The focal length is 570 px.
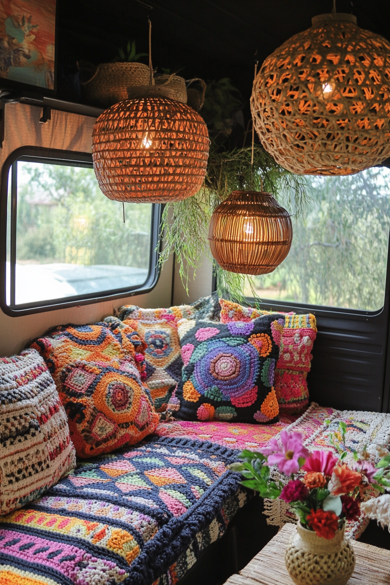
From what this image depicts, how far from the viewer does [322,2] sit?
2.62 meters

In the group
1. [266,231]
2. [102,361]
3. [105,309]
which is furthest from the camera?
[105,309]

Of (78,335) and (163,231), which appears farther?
(163,231)

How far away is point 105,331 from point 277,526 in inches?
46.5

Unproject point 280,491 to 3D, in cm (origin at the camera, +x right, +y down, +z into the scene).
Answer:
(22, 51, 147)

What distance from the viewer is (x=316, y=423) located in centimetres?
287

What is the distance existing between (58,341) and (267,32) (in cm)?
190

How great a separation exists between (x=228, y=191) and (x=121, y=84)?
0.76 m

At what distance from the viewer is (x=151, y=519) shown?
6.34 feet

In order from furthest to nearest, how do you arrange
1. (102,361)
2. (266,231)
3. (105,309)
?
(105,309) → (102,361) → (266,231)

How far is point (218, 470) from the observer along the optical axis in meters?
2.31

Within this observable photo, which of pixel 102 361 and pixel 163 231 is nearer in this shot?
pixel 102 361

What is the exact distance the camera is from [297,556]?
1511 millimetres

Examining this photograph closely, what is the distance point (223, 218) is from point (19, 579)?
1406mm

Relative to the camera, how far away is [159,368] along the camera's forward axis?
2963 millimetres

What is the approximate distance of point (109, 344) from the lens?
2734 mm

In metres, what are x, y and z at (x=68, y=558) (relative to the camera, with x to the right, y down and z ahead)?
(-0.37, 0.79, 1.70)

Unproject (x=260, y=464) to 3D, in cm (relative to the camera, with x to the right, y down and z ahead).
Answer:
(17, 45, 148)

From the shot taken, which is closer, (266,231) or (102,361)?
(266,231)

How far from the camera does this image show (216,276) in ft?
10.8

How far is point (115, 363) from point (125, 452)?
0.41 m

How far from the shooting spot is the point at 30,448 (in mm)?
1982

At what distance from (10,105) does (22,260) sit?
663 millimetres
